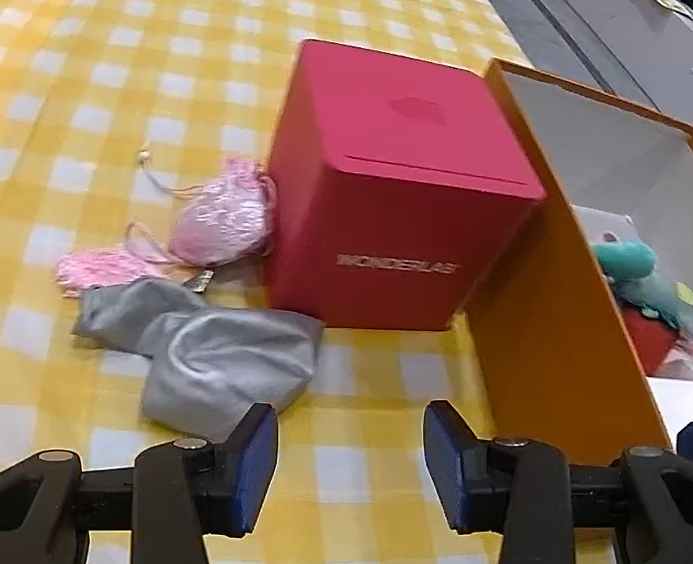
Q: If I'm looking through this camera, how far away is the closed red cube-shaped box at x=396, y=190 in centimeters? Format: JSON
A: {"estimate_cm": 27.2}
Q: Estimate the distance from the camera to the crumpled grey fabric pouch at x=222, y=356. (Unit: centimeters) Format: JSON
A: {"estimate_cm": 28.8}
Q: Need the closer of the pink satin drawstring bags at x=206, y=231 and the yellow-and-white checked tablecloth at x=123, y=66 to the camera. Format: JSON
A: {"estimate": "pink satin drawstring bags"}
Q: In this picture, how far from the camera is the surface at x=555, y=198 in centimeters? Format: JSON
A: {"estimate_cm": 30.6}
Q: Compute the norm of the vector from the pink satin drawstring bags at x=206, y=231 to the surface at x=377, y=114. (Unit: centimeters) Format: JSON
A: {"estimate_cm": 11.2}
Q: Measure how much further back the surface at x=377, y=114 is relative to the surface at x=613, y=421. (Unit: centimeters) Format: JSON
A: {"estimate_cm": 4.9}
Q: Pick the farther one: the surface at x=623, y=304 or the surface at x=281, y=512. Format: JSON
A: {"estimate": "surface at x=623, y=304"}
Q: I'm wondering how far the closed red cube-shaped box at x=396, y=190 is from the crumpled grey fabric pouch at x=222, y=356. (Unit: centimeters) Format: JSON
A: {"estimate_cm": 11.2}
